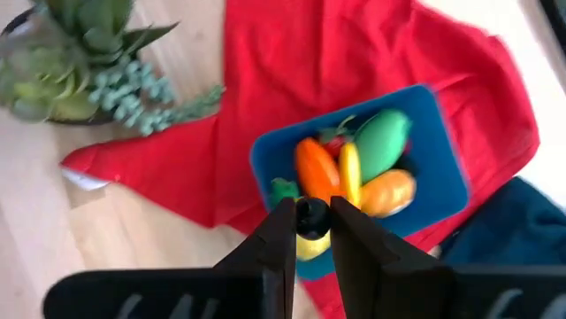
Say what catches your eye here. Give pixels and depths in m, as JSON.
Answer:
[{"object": "tupperware", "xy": [447, 151], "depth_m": 0.279}]

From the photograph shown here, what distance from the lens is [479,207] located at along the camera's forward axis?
339mm

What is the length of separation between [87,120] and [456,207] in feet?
1.08

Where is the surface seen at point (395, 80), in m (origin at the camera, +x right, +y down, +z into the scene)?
(0.123, -0.092, 0.328)

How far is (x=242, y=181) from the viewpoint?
11.29 inches

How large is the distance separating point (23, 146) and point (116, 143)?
3.37 inches

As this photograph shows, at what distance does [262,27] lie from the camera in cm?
31.1

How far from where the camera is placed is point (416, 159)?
31.6 cm

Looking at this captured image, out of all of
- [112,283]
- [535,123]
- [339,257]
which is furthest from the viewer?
[535,123]

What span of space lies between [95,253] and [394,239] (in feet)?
0.95

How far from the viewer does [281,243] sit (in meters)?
0.07

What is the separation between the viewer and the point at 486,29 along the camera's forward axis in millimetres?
370

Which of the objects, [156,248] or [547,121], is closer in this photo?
[156,248]

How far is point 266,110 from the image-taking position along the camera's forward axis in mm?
298

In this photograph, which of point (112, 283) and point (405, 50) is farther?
point (405, 50)

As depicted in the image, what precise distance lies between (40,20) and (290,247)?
241mm

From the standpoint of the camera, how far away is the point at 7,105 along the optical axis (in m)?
0.20

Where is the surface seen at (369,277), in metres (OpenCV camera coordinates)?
(0.018, 0.026, 0.063)
